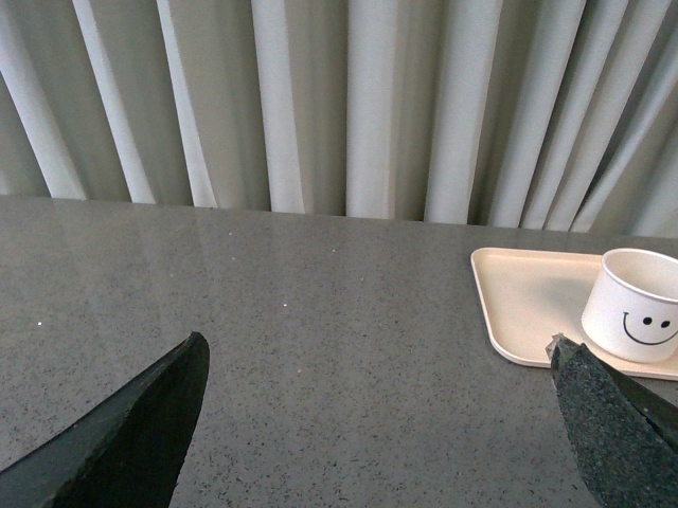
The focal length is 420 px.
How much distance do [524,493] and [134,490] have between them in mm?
322

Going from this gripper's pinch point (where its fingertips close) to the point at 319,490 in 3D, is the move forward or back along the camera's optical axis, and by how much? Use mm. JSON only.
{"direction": "forward", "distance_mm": 206}

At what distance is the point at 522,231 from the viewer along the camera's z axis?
0.666 meters

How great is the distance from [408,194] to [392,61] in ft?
0.706

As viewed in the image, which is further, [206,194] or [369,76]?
[206,194]

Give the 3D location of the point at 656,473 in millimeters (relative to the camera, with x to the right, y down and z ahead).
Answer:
(53, 36, 70)

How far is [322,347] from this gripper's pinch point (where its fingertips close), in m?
0.342

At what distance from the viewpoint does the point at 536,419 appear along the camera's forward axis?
0.363 m

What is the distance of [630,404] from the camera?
7.5 cm

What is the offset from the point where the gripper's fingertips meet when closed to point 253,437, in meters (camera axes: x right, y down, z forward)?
(-0.078, 0.123, 0.243)

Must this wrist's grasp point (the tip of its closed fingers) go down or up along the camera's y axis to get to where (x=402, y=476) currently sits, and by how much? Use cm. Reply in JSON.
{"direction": "down", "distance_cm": 14.3}

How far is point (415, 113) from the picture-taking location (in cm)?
62.2

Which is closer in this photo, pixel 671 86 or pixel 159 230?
pixel 671 86

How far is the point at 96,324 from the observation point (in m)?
0.465

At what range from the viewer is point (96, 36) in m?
0.567

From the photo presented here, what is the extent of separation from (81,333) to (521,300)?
503 mm

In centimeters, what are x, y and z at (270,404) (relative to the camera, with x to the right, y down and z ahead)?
(-6.0, 12.7, 37.3)

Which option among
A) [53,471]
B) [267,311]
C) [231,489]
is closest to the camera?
[53,471]

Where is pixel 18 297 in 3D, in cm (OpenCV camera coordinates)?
(-38.7, 4.5, 50.8)

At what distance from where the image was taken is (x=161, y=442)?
0.258ft

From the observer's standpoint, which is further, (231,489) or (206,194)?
(206,194)

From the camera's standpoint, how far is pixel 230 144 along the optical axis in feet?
2.221

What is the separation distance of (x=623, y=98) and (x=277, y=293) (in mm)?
509

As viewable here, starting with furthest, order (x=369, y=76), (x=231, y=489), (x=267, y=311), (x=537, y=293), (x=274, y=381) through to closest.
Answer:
(x=369, y=76)
(x=537, y=293)
(x=267, y=311)
(x=274, y=381)
(x=231, y=489)

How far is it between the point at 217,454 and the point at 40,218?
22.85 inches

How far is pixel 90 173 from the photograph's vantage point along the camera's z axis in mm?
747

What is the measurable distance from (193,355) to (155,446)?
1.9cm
